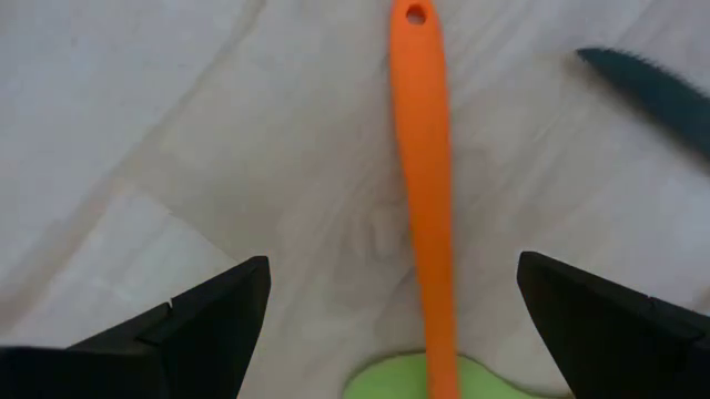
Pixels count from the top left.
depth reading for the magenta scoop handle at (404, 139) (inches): Not visible.
the spot at pixel (611, 248) camera range (inches): 5.1
the spot at pixel (91, 134) depth from viewpoint (inches): 4.5
orange handle position in the image: (427, 190)
